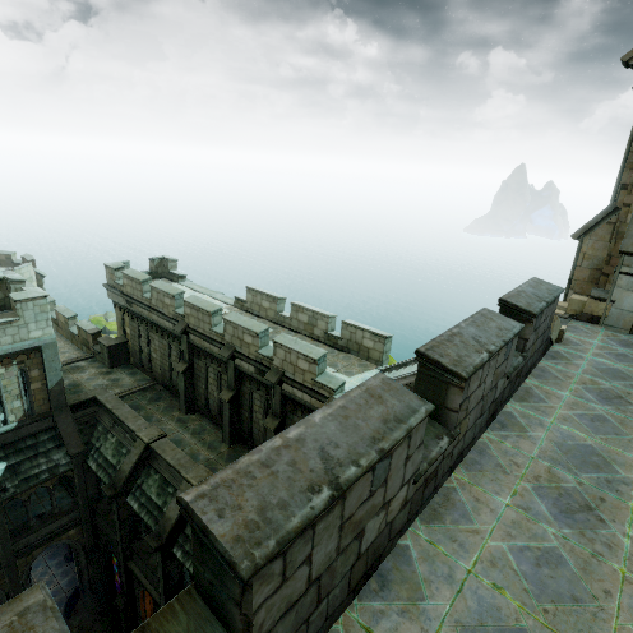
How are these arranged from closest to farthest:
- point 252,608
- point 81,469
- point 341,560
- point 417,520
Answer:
1. point 252,608
2. point 341,560
3. point 417,520
4. point 81,469

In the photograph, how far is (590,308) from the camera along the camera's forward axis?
11455mm

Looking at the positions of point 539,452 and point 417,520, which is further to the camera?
point 539,452

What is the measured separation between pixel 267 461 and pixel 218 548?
0.69 m

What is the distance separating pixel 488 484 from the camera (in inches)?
210

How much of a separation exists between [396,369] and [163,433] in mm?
10423

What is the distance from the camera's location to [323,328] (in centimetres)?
1842

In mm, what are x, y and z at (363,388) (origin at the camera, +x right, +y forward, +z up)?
(457, 4012, -707)

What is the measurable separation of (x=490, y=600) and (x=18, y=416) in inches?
816

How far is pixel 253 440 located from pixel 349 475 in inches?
637

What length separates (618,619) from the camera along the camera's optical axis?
3816mm

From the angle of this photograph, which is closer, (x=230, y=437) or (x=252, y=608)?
(x=252, y=608)

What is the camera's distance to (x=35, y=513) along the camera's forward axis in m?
20.7

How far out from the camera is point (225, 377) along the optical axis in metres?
18.8

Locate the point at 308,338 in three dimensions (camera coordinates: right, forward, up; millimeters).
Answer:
(-381, 18946, -1036)

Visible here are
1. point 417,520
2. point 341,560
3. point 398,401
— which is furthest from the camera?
point 417,520

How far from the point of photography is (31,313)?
1735 centimetres

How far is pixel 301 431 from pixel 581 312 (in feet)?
38.1

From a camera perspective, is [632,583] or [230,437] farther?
[230,437]

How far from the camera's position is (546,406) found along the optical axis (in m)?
7.24

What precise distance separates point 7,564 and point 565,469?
22.8m

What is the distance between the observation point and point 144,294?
2172 cm

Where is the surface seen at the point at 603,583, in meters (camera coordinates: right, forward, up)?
(2.89, 4.14, -2.70)
